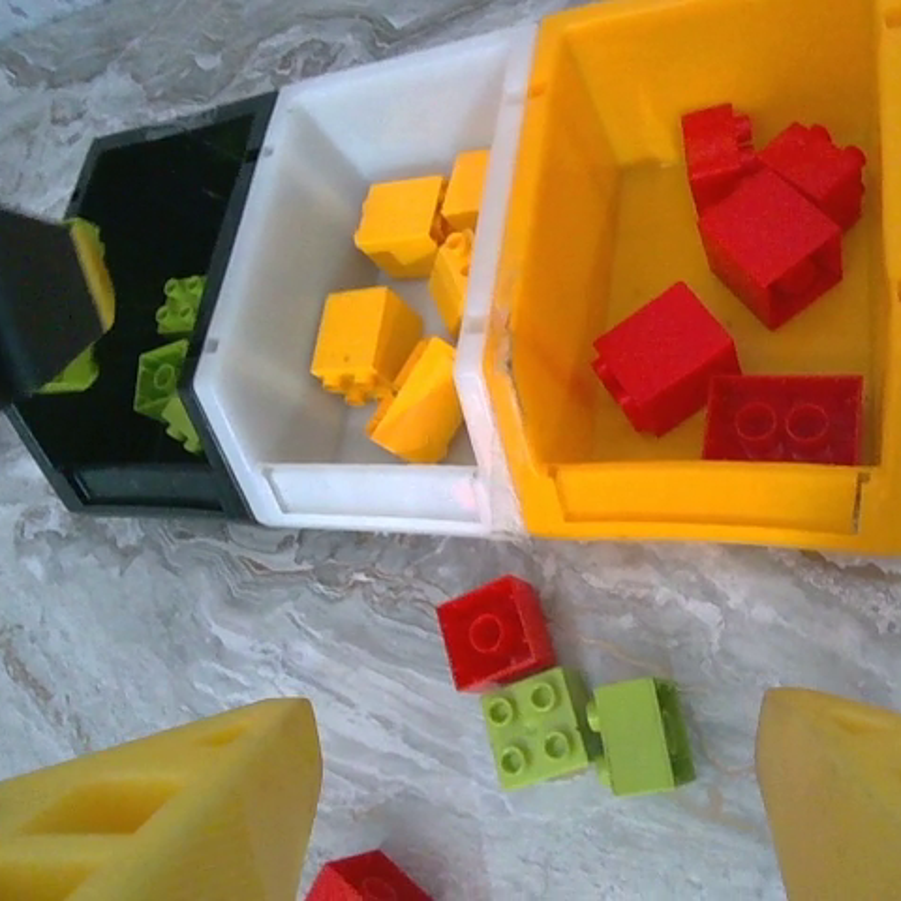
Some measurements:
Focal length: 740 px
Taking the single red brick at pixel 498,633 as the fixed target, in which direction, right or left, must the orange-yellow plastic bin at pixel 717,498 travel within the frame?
Left
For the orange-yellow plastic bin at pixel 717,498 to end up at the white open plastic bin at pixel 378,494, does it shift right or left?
Left
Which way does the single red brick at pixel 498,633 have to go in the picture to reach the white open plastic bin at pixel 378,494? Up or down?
Up
